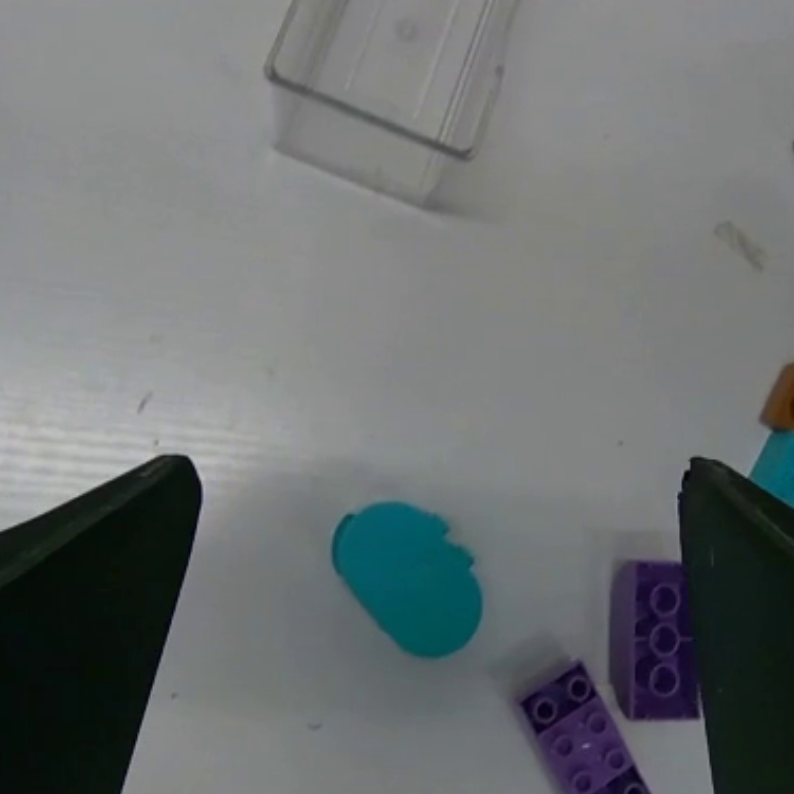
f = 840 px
To set a block down between the teal oval lego seen at (x=411, y=579) and the purple brick seen at (x=655, y=684) in the image, which side of the teal oval lego seen at (x=411, y=579) should it go on, left or right? Return JSON. -> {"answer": "right"}
If this photo were printed on clear film and viewed from the back, would the teal oval lego seen at (x=411, y=579) be on the left or right of the purple brick seen at (x=655, y=684)? Return JSON. -> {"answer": "right"}
